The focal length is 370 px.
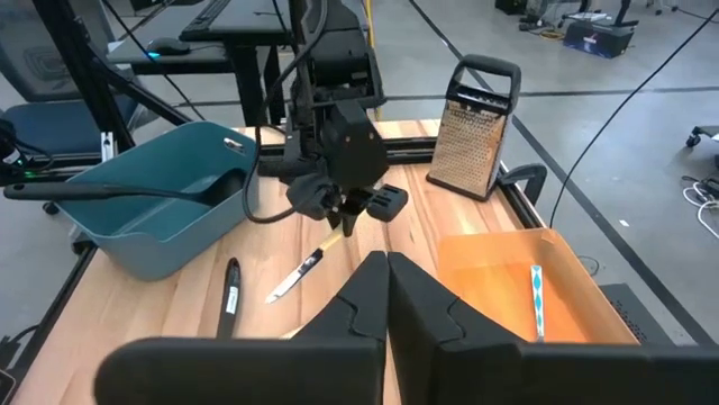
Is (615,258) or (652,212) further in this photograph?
(652,212)

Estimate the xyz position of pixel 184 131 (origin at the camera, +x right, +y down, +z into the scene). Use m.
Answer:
(-0.308, -0.133, 0.652)

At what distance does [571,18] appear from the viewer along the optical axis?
13.076 feet

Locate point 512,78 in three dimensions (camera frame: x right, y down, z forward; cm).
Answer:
(24.6, -19.9, 56.8)

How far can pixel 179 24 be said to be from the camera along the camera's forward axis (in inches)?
48.67

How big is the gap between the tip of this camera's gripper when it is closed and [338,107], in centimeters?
28.7

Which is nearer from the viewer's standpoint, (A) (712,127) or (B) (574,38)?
(A) (712,127)

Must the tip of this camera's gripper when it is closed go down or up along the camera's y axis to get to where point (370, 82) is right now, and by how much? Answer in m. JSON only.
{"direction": "up", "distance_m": 0.153}

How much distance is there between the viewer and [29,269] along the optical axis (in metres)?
1.605

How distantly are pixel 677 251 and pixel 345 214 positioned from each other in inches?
80.43

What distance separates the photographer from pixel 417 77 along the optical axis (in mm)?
3281

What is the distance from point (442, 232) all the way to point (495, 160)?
0.162 m

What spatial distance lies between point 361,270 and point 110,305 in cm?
56.8

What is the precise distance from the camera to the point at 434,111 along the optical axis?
2791mm

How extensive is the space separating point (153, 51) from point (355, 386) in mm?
1285

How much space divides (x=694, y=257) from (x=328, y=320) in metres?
2.334

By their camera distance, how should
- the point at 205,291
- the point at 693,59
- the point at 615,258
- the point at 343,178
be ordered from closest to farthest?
the point at 343,178 → the point at 205,291 → the point at 615,258 → the point at 693,59

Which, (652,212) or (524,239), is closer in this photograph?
(524,239)

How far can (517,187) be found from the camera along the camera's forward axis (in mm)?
695

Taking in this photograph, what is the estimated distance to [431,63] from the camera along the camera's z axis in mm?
3510

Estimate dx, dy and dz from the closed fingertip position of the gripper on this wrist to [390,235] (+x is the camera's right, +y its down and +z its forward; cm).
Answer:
(4.8, 3.3, 51.4)

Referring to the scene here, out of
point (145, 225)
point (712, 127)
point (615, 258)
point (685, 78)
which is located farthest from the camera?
point (685, 78)

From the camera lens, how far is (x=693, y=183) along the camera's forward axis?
2.139 m

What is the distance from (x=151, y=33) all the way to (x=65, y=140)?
0.627m

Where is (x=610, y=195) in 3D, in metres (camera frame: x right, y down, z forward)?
(1.459, -0.058, 2.066)

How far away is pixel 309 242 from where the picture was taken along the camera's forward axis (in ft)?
2.000

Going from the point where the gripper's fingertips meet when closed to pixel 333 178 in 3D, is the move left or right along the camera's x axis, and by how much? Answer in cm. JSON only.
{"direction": "left", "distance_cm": 3.4}
